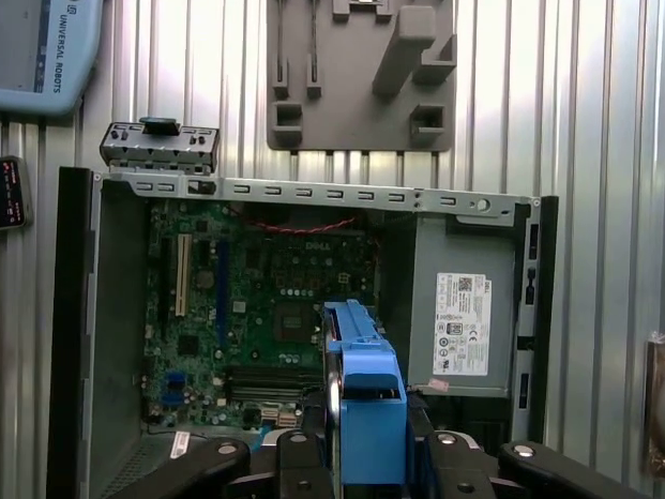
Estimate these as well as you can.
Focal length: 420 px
**I need to know which of point (380, 484) and point (508, 124) is farther from the camera.**
point (508, 124)

**What is the depth value of point (371, 478)? Answer in mm.**
about 132 millimetres

**From the camera, how far is the power-supply box at pixel (463, 320)? Answer in mm.**
about 322 millimetres

**What's the z-distance of the disk at pixel (364, 392) from the camera? Answer in mm.**
about 139 millimetres

**Figure out whether point (327, 404) or point (451, 484) is nearer the camera.**
point (451, 484)

**Please report the distance between the lens and point (336, 118). Answer in mm.**
about 470 millimetres

**What depth would a depth sensor at the camera report for point (631, 156)? Answer in mm.**
about 490 millimetres

